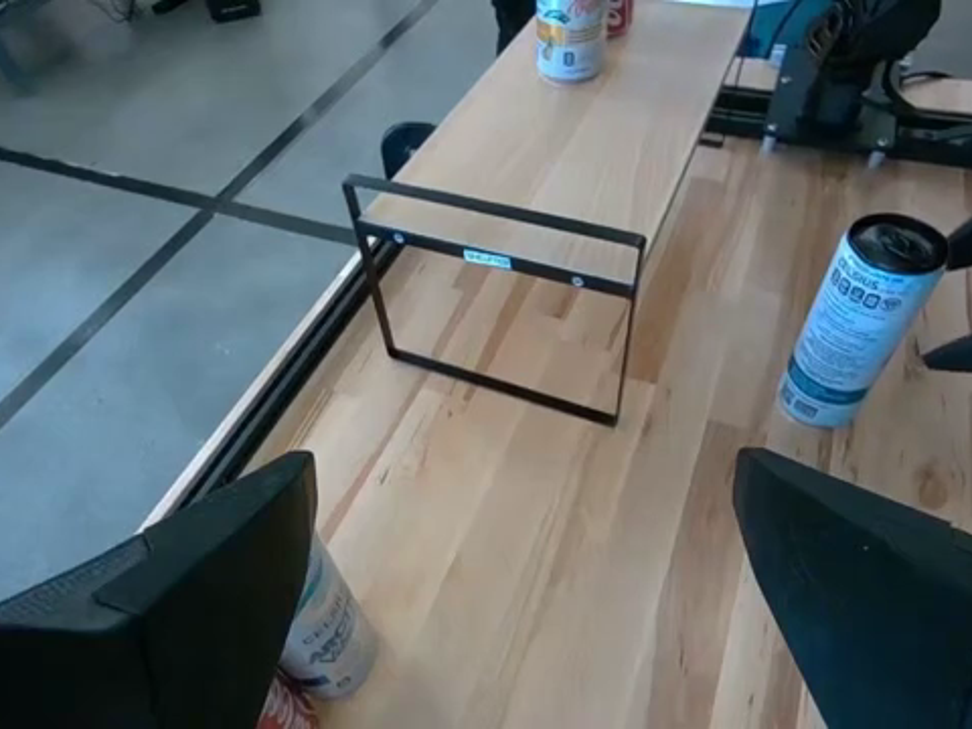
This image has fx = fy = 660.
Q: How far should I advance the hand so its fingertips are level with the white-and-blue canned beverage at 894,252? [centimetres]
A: Around 28.5 cm
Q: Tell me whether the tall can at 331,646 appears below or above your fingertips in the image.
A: Below
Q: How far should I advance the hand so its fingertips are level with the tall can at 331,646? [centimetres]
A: Around 18.1 cm
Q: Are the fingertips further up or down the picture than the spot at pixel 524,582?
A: Up
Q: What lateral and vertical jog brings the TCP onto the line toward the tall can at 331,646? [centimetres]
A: 8.4 cm to the left / 20.3 cm down
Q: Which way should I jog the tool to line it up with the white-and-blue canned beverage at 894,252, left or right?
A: Right
